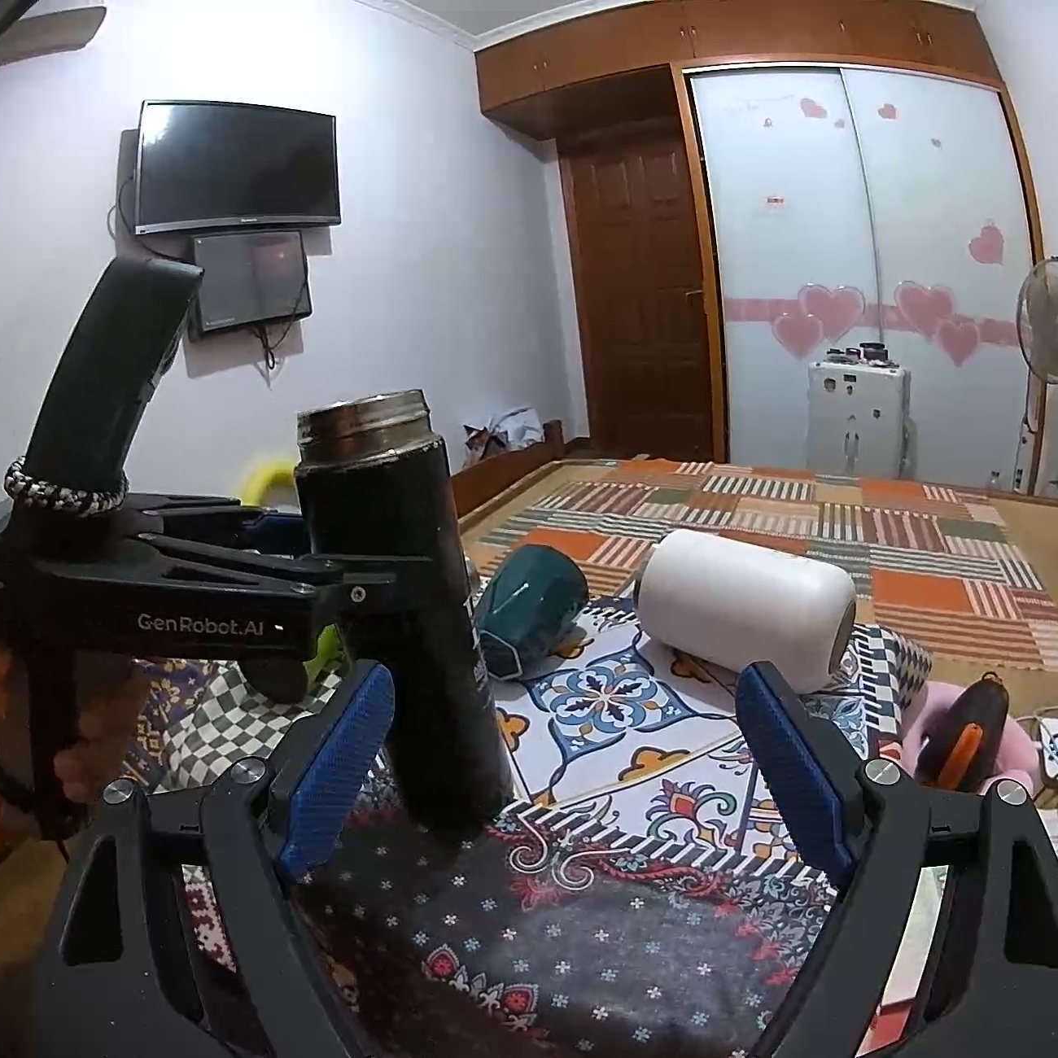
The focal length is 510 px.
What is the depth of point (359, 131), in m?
1.292
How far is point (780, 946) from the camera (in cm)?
14.2
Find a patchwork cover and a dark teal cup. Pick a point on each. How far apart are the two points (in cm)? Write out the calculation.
Patchwork cover: at (935, 567), depth ≈ 73.2 cm
Dark teal cup: at (533, 601), depth ≈ 33.9 cm
Difference across the image ≈ 70.0 cm
Depth difference = 73.2 - 33.9 = 39.3 cm
Total distance = √(difference across the image² + depth difference²) = √(70.0² + 39.3²) = 80.3 cm
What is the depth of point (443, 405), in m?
2.017
